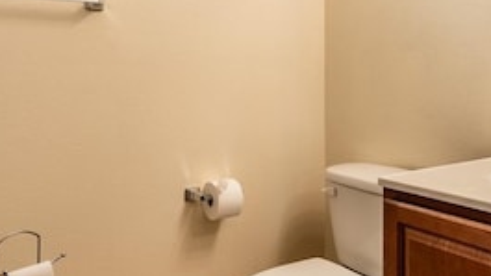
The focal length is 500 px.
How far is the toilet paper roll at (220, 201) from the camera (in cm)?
180.6
